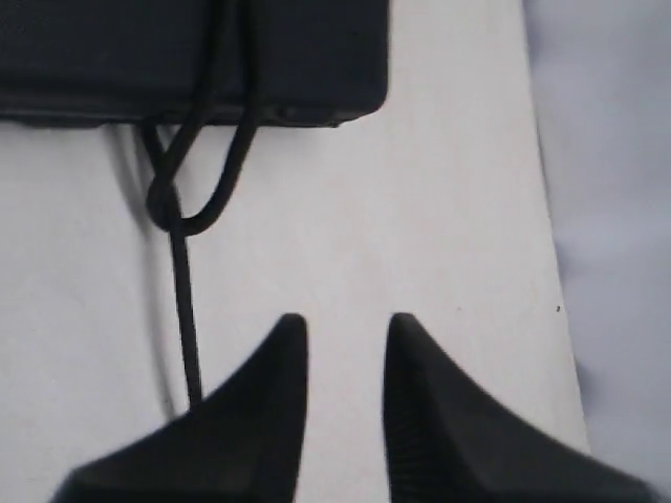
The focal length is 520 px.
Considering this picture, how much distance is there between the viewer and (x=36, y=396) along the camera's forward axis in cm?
21.5

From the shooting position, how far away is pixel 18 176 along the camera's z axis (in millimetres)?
205

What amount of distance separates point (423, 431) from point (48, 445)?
0.208m

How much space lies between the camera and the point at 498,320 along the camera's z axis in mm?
472

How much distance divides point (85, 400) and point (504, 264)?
0.364 m

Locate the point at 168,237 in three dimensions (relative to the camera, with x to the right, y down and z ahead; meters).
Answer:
(-0.080, 0.003, 0.250)

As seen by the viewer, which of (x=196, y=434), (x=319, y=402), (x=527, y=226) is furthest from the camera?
(x=527, y=226)

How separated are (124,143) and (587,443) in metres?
0.630

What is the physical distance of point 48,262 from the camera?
21.5cm

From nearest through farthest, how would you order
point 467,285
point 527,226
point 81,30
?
point 81,30 < point 467,285 < point 527,226

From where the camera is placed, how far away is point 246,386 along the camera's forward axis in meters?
0.082

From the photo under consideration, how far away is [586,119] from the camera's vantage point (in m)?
0.446

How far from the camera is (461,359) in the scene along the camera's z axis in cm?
43.3

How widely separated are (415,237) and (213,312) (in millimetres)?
171

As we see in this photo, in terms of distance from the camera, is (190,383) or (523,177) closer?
(190,383)

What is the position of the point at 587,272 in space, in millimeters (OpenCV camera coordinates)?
(250, 42, 513)

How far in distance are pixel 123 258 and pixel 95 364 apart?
0.157ft

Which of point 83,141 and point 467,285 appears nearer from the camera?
point 83,141

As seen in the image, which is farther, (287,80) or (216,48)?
(287,80)

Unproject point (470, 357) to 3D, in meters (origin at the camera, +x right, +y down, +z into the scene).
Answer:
(0.116, 0.108, 0.442)

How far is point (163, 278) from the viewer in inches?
9.82

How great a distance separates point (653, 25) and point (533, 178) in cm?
16.2

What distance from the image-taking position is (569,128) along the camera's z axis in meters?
0.459
